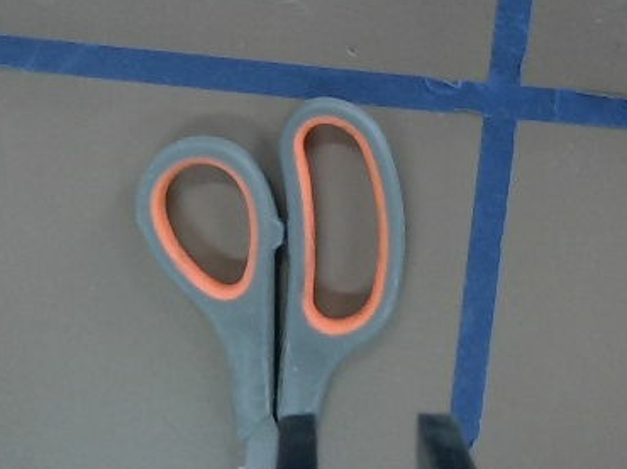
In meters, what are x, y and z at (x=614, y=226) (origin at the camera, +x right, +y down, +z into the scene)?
(0.089, -0.003, 0.235)

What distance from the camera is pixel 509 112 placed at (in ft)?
0.756

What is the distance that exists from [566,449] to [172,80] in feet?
0.496

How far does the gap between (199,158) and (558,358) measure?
0.125 meters

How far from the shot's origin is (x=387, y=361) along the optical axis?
245 millimetres

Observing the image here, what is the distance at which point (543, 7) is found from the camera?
22.5 centimetres

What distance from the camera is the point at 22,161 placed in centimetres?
23.9

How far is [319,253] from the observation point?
0.240m

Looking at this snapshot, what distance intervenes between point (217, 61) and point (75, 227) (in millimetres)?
68

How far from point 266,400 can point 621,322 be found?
110 mm

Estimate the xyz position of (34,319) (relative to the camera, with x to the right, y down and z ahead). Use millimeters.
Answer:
(-87, 26, 248)

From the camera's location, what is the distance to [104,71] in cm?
23.3

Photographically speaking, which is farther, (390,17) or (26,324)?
(26,324)

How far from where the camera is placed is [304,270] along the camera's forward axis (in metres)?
0.238

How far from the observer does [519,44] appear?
0.227 meters

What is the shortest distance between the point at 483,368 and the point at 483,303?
2.0cm

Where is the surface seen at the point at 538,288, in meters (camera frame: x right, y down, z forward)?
(0.068, 0.016, 0.239)

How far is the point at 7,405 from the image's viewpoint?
0.253 meters

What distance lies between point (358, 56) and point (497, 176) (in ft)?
0.179
